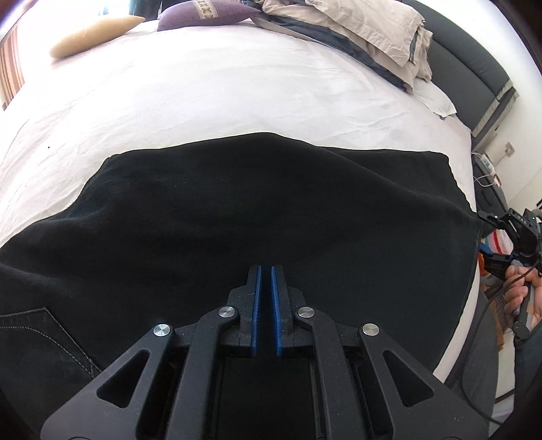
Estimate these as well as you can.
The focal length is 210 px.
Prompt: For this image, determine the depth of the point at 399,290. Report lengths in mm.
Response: approximately 152 mm

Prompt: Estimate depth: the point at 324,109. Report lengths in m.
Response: approximately 0.284 m

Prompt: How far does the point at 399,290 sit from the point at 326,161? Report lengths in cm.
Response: approximately 13.9 cm

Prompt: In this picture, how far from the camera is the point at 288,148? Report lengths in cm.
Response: approximately 18.4 cm

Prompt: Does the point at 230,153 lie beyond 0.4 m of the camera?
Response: no

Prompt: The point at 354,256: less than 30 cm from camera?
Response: yes

